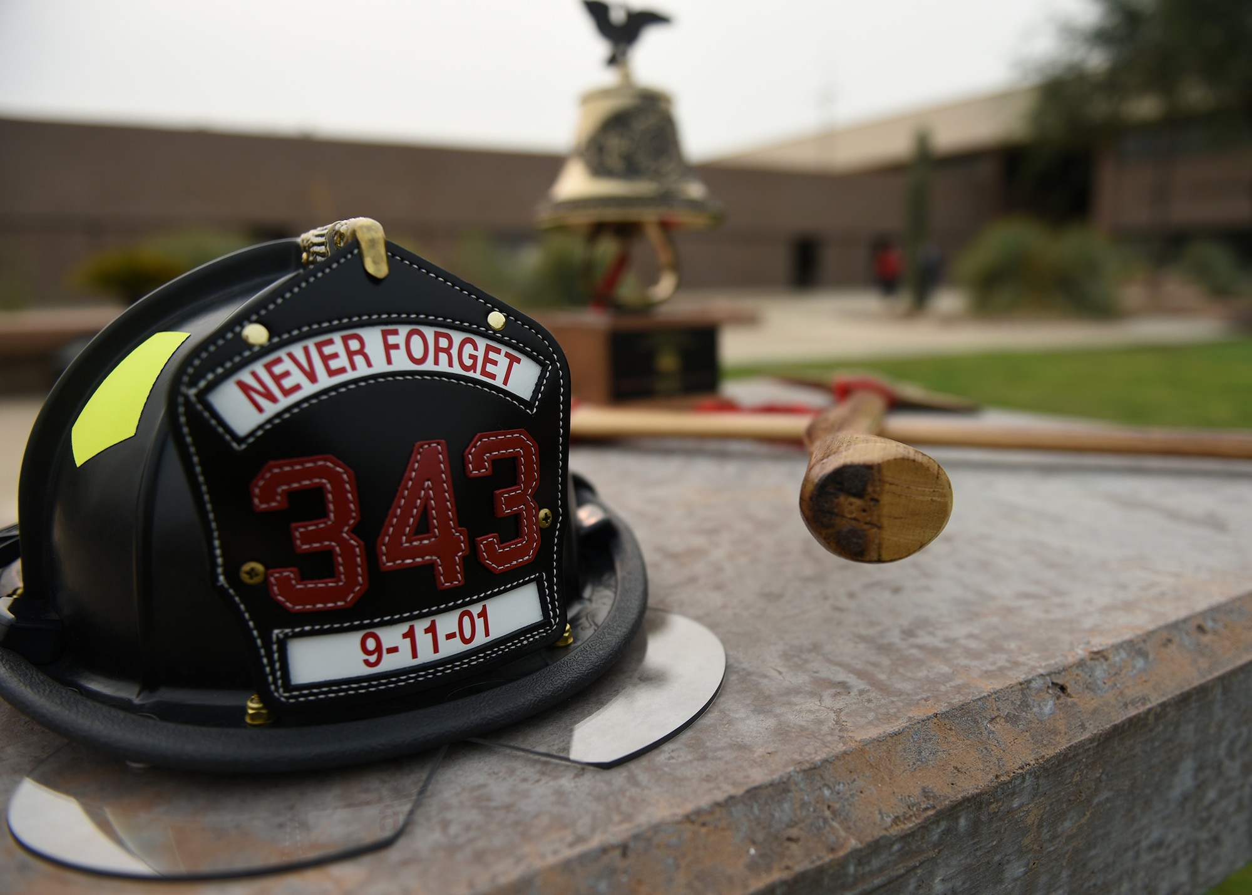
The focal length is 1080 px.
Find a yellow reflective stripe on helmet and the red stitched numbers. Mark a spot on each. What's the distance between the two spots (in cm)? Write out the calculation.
Yellow reflective stripe on helmet: at (121, 398), depth: about 37.2 cm
Red stitched numbers: at (399, 519), depth: about 35.0 cm
Gap in the image plane: about 10.8 cm
Depth gap = 37.2 - 35.0 = 2.2 cm
Straight-line distance = sqrt(gap in the image plane^2 + depth gap^2) = sqrt(10.8^2 + 2.2^2) = 11.0 cm
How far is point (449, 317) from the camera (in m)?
0.358
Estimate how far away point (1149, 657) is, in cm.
42.4
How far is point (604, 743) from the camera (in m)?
0.362
